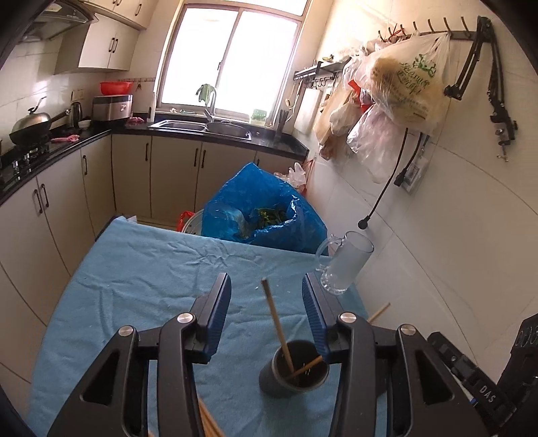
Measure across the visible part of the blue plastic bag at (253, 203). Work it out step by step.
Physical size ≈ 40.4 cm
Endpoints: (212, 197), (318, 214)
Size in the image = √((318 - 212)² + (214 - 197)²) = 107 px
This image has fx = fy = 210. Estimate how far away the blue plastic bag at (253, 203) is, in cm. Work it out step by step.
Depth = focal length · physical size / size in the image = 210 · 40.4 / 107 = 79.3 cm
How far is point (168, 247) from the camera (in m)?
0.46
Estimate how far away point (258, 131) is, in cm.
169.9
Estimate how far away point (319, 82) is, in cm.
119.8
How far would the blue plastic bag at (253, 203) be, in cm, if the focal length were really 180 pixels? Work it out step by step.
Depth = focal length · physical size / size in the image = 180 · 40.4 / 107 = 68.0 cm
